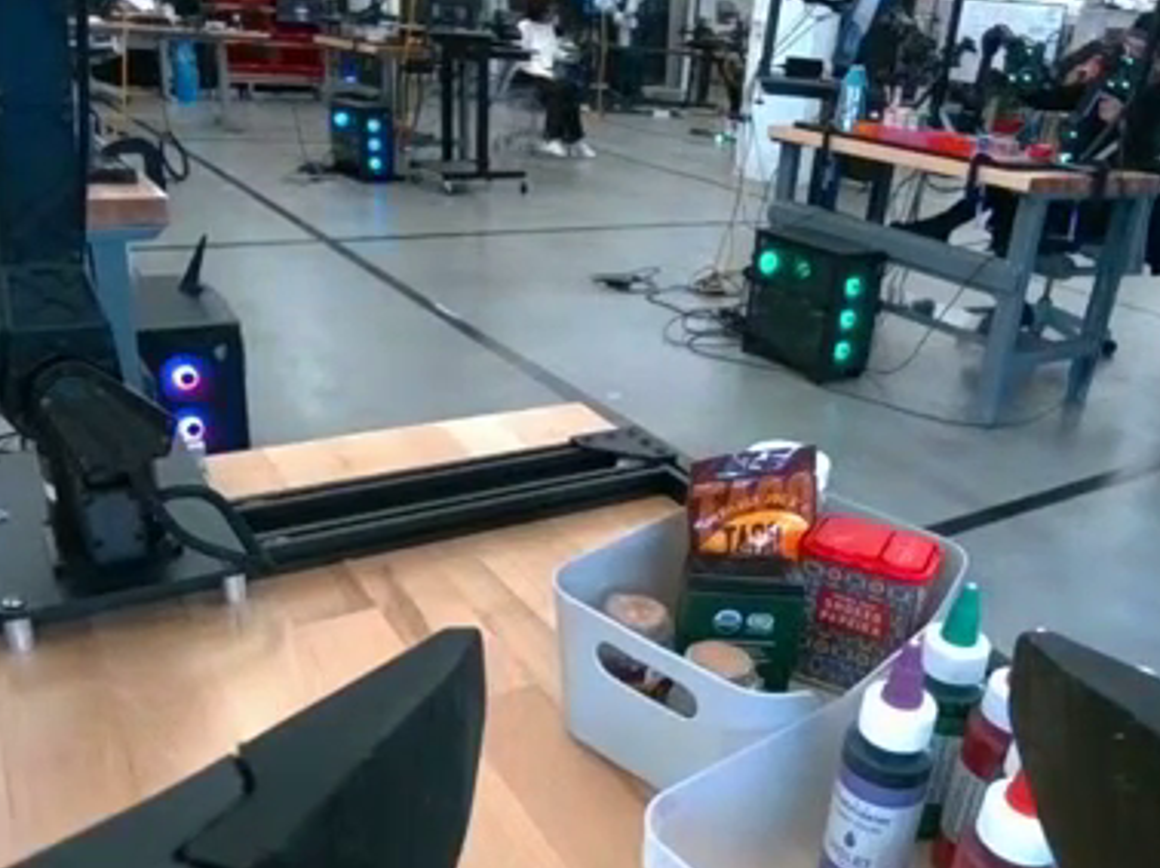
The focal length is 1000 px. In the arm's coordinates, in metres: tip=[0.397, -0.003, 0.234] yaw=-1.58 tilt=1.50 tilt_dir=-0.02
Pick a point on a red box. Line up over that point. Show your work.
Red box: pixel (870, 559)
Spot straight below the gripper: below the image
Error right in the image: about 0.103 m
Error up in the image: about 0.353 m
Image right, in the arm's axes = (cos(yaw), sin(yaw)) = (cos(-1.58), sin(-1.58)) = (-0.009, -1.000)
Image up, in the arm's axes = (-sin(yaw), cos(yaw)) = (1.000, -0.009)
Move = error right * image right + error up * image up = 0.103 * (-0.009, -1.000) + 0.353 * (1.000, -0.009) = (0.352, -0.106) m
Target = tip + move = (0.397, -0.003) + (0.352, -0.106) = (0.749, -0.109) m
Distance to move = sqrt(0.352^2 + (-0.106)^2) = 0.368 m
Already lined up (within 0.02 m)? 0.368 >= 0.02, so no
